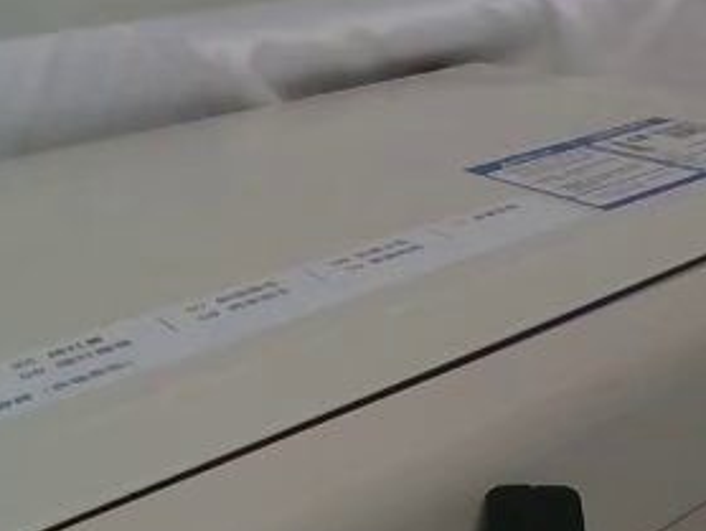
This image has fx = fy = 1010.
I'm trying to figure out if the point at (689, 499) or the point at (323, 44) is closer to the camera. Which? point at (689, 499)
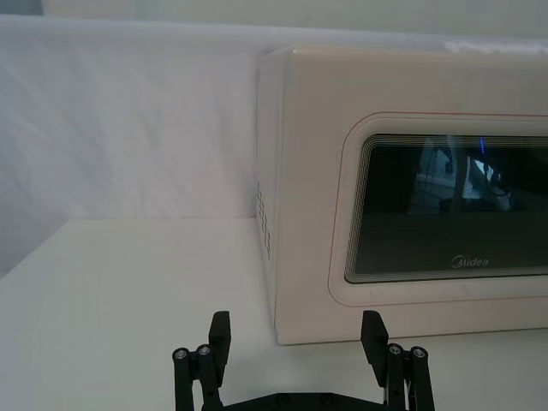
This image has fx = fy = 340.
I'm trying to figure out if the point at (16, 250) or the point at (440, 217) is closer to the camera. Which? point at (440, 217)
